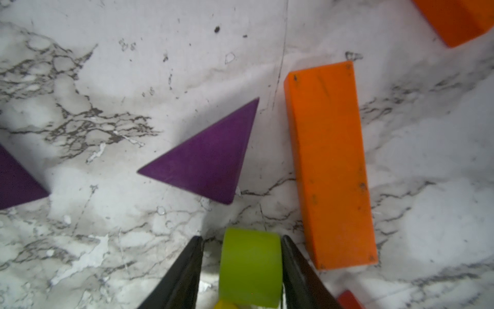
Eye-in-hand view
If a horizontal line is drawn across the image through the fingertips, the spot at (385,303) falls below it.
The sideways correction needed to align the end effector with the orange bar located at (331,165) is 4 centimeters right.
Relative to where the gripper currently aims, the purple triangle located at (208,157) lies 1 centimeter left and 6 centimeters up.
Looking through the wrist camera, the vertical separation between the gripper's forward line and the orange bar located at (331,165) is 5 centimeters up.
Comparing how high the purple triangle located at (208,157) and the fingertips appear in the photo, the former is higher.
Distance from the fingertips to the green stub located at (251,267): 2 centimeters.
